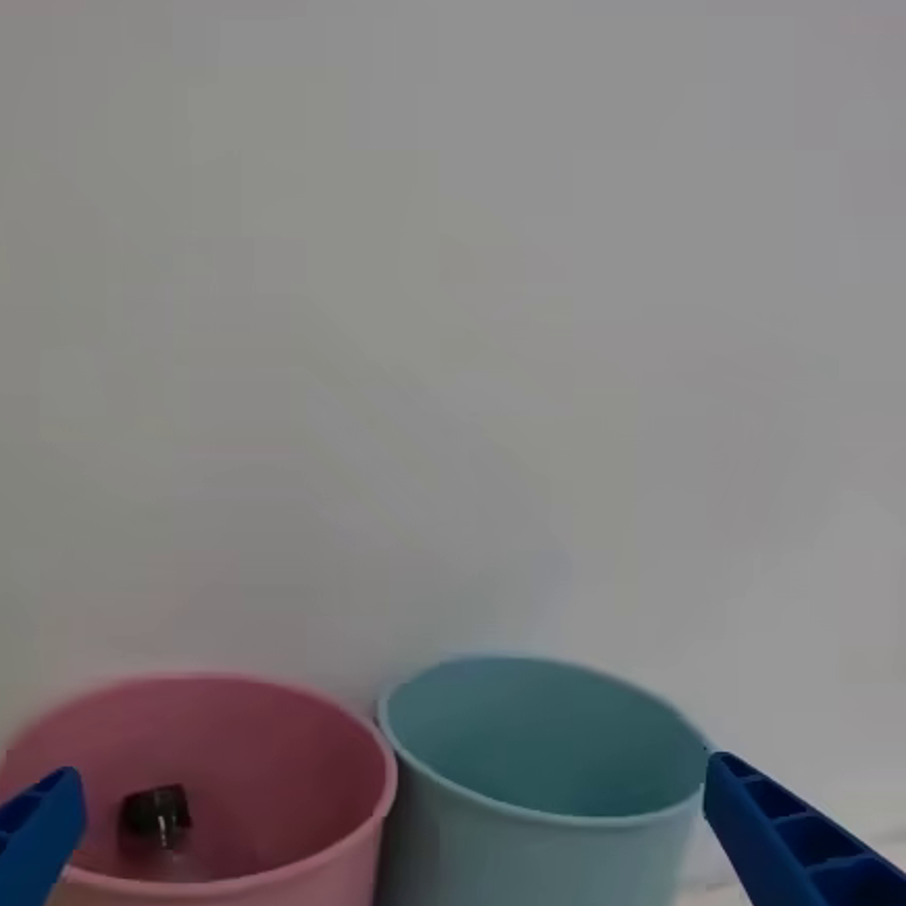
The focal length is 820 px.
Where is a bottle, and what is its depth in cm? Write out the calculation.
Pixel: (155, 834)
Opposite edges: (119, 851), (189, 831)
Apparent size = sqrt((189 - 119)^2 + (851 - 831)^2) = 73 px
Physical size ≈ 3.5 cm
Distance = focal length * physical size / apparent size = 820 * 3.5 / 73 = 39.3 cm
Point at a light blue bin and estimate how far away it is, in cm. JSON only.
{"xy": [530, 871], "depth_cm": 34.2}
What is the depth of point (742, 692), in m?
0.587
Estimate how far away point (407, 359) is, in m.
0.418
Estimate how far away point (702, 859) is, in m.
0.631
